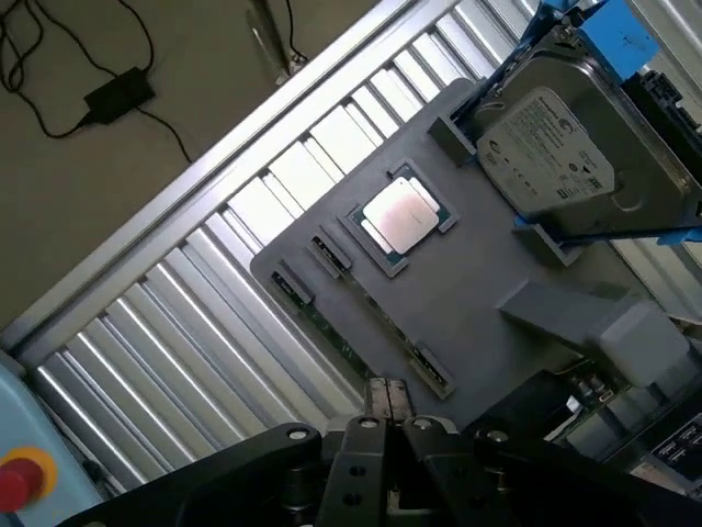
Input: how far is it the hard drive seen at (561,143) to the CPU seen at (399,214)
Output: Around 11.4 centimeters.
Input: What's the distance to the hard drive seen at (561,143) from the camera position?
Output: About 20.5 centimeters from the camera.
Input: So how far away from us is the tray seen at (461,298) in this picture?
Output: About 31.1 centimeters from the camera.
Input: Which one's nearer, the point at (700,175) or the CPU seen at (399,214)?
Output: The point at (700,175), I think.
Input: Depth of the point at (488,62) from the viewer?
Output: Depth: 31.3 centimeters.
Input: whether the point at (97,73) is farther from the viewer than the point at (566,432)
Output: Yes
